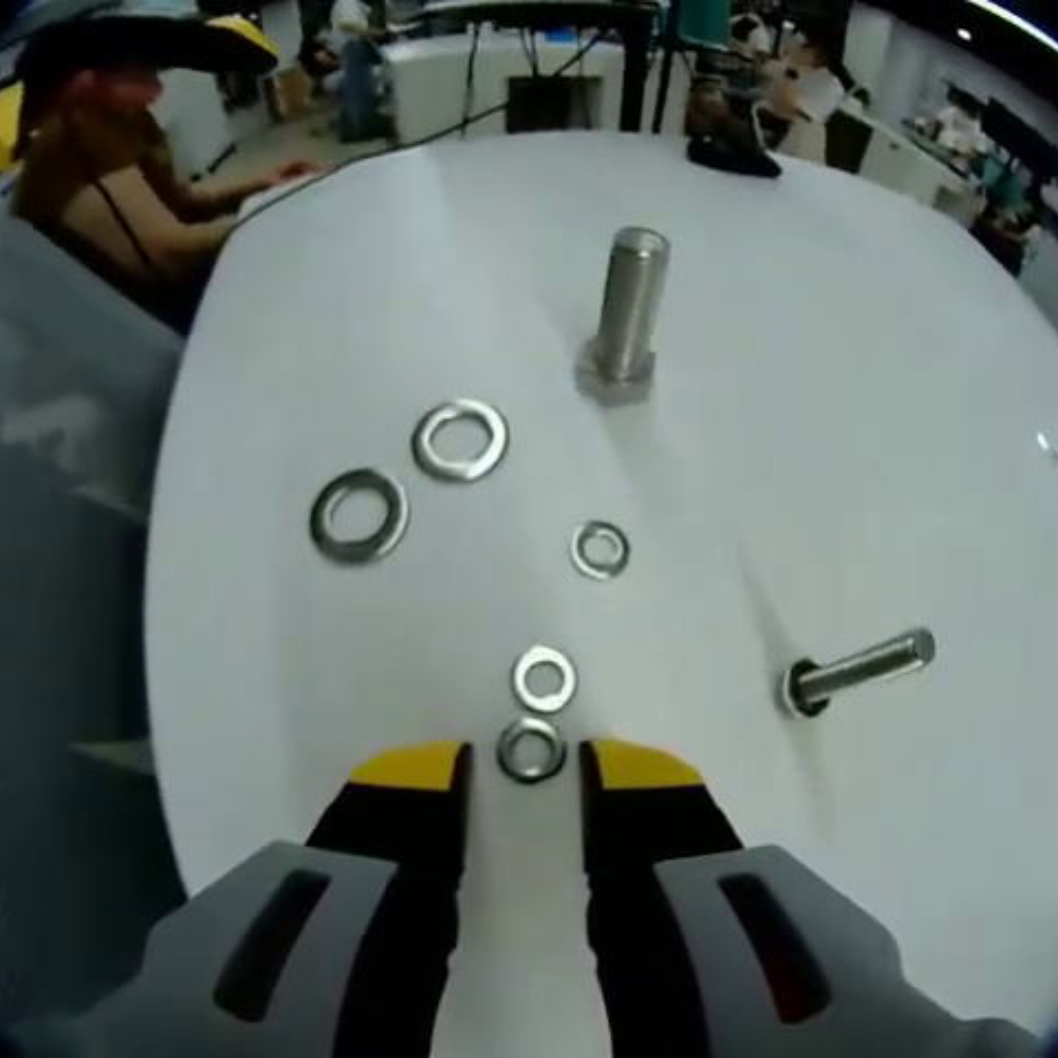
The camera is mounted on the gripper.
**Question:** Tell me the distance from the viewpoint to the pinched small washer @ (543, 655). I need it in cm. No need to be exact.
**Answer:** Depth: 13 centimeters.

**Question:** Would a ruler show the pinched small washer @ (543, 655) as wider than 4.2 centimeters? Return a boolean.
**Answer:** false

